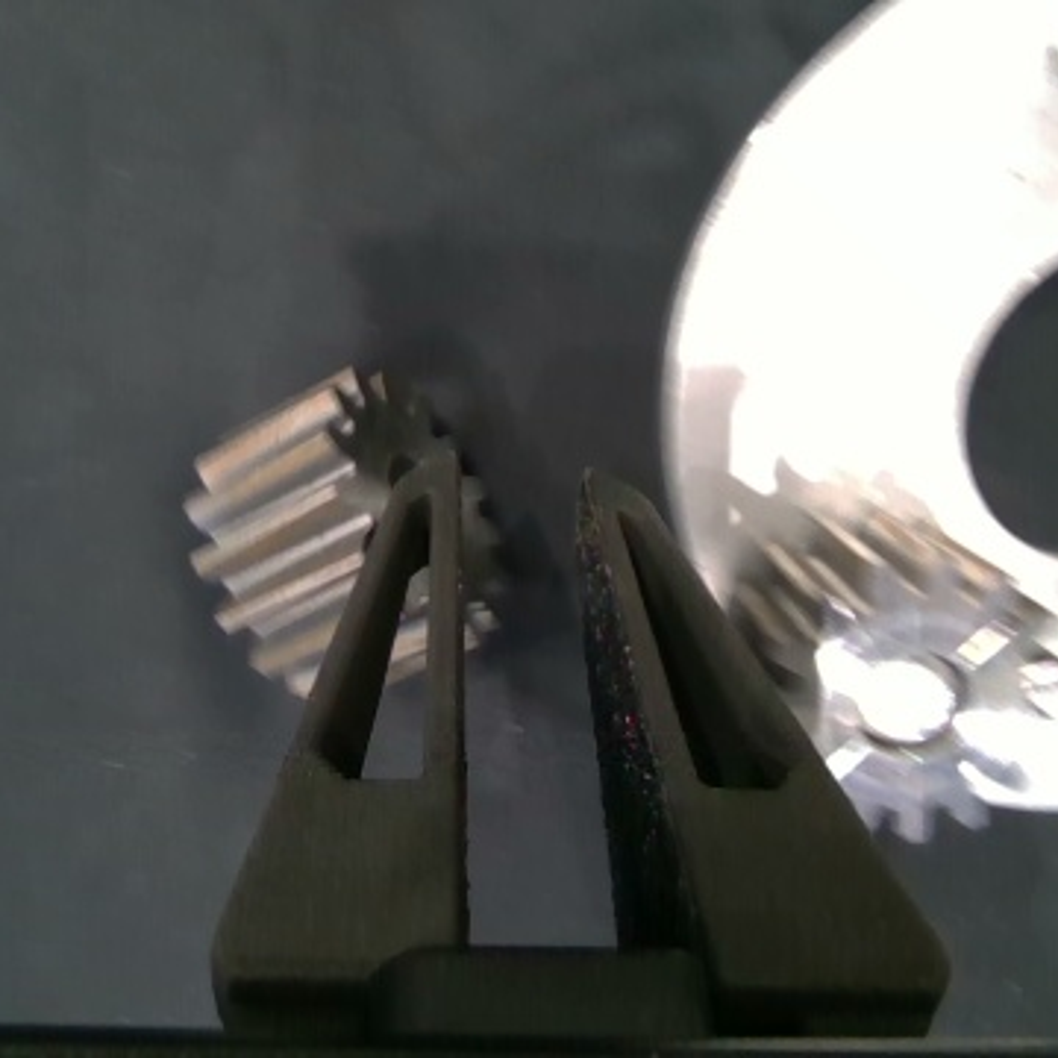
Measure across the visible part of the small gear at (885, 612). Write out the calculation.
Real span ≈ 5.4 cm
Opposite edges: (812, 506), (1003, 785)
Apparent span = √((1003 - 812)² + (785 - 506)²) = 338 px
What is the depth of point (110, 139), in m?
0.147
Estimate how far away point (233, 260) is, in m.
0.151
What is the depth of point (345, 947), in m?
0.065
